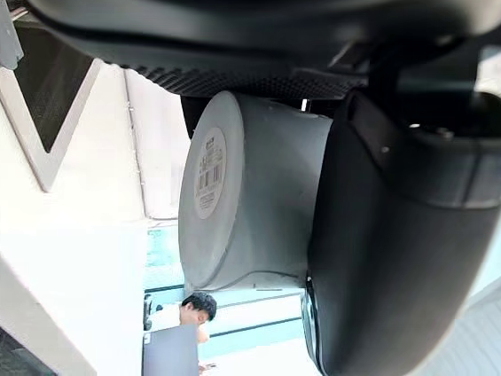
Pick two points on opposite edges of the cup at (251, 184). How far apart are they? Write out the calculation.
Real size ~ 5.7 cm
Opposite edges: (233, 288), (266, 100)
Size in the image = sqrt((266 - 233)**2 + (288 - 100)**2) = 191 px
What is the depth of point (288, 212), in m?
0.074
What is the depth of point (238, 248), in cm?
7.0
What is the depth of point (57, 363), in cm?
27.9
